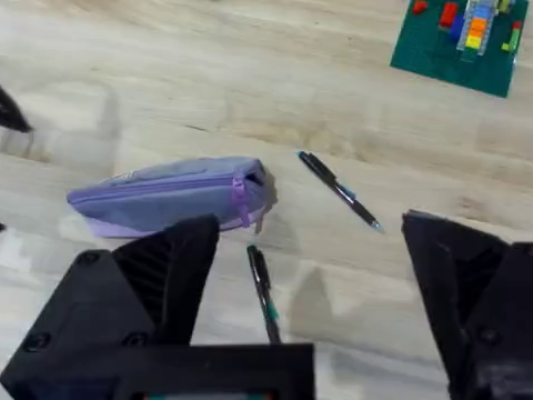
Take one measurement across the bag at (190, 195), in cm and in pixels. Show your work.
Physical span ≈ 21.0 cm
Edges: (72, 206), (270, 189)
Span in pixels = √((270 - 72)² + (206 - 189)²) = 199 px
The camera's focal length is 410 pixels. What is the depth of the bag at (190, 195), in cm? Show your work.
Distance = focal length · physical span / span in pixels = 410 · 21.0 / 199 = 43.3 cm
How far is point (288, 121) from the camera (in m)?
0.54
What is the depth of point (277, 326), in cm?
47.1
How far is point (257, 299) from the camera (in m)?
0.48
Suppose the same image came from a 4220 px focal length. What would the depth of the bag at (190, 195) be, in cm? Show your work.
Distance = focal length · physical span / span in pixels = 4220 · 21.0 / 199 = 445.3 cm
